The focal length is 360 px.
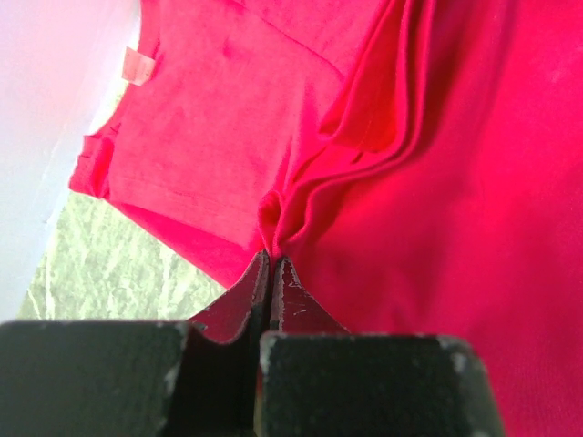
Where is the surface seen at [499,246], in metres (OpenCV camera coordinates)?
(0.104, 0.013, 0.175)

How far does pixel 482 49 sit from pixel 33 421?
0.671 feet

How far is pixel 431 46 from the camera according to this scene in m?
0.163

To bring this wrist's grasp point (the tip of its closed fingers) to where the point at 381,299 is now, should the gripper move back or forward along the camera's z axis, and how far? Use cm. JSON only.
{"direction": "forward", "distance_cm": 3.4}

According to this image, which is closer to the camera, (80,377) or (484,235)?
(80,377)

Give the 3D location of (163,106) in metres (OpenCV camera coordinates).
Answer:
(-0.101, -0.091, 0.283)

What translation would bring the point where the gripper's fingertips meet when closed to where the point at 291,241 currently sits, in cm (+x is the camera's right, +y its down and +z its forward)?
(0.7, -0.8, 1.6)

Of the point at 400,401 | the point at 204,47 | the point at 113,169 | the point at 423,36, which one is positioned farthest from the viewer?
the point at 113,169

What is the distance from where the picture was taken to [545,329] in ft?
0.536

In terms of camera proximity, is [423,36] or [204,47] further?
[204,47]

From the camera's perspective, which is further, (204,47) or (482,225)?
(204,47)

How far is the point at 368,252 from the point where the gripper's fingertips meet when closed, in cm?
5.5

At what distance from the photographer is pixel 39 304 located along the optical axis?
38.6cm

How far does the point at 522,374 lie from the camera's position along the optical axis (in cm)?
16.4

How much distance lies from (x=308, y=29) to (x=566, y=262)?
7.67 inches

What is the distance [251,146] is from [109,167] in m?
0.135

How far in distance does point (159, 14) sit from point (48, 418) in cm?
34.8

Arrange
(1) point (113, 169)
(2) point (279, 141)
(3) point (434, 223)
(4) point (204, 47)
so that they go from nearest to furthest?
(3) point (434, 223)
(2) point (279, 141)
(4) point (204, 47)
(1) point (113, 169)

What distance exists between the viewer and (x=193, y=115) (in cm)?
27.0

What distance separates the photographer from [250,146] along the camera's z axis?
0.806 ft

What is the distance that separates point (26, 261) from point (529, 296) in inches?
17.95

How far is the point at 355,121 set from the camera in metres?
0.162

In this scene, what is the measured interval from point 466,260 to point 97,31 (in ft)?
1.114

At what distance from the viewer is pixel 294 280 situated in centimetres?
11.2

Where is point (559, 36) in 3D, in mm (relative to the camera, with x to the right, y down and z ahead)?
(125, -85, 164)

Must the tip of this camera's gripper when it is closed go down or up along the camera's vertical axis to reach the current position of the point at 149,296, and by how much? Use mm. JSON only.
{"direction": "down", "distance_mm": 47}

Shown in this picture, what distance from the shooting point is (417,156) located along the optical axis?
0.571ft
